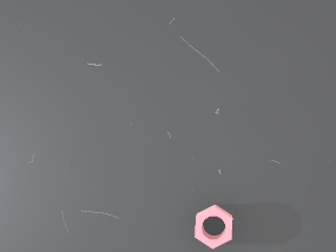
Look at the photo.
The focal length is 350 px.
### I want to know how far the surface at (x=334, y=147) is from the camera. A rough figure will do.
243 mm.

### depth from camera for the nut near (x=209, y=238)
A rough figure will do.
239 mm.

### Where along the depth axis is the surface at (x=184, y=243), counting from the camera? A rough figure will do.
254 mm.

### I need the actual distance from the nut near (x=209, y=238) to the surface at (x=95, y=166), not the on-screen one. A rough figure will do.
98 mm.

